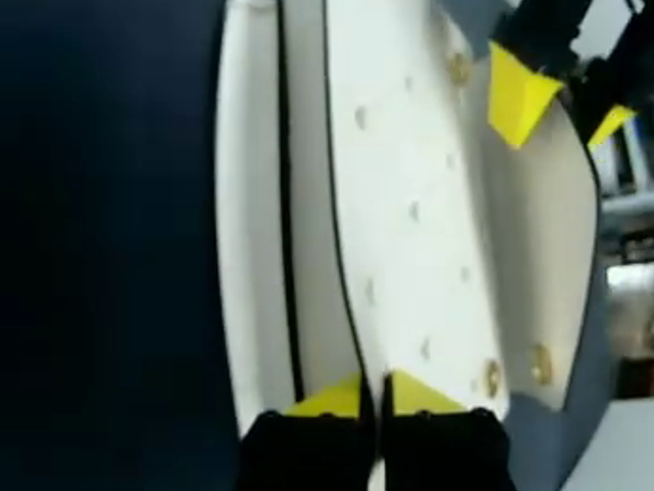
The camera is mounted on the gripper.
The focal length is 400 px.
- Not the pixel distance, the real one: how far is the spot at (560,472) from the bag near (404,186)?
- 0.416m
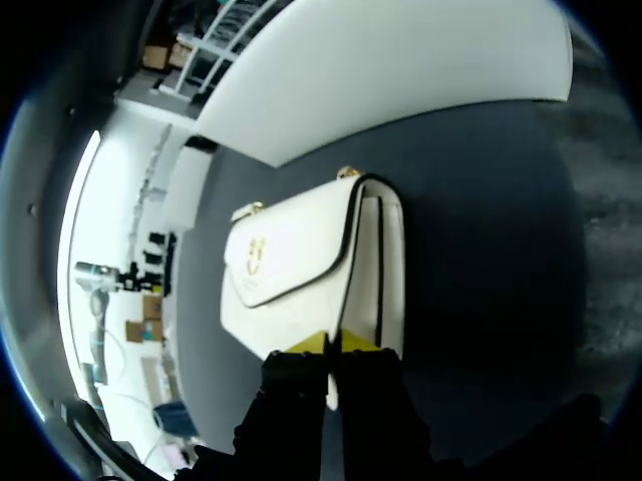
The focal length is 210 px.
- Not the pixel distance, the real one: how far is the spot at (314,139) from the spot at (252,374)?
- 0.338m
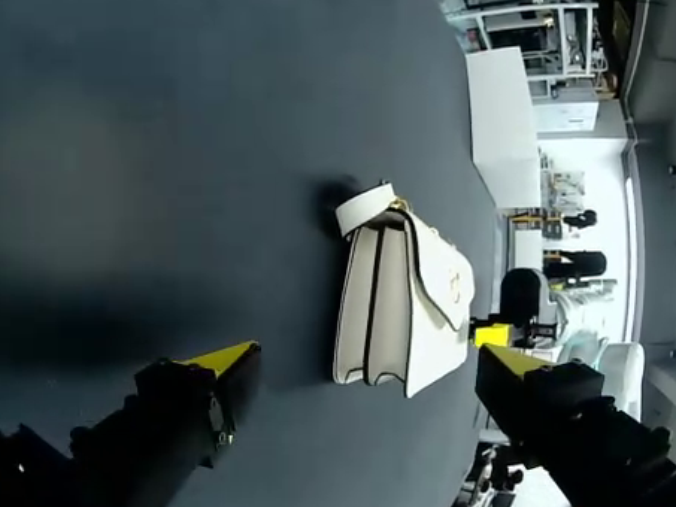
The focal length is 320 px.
- Not the pixel distance, the real one: how far is the spot at (469,21) from the bag near (400,312)?
- 3.498m
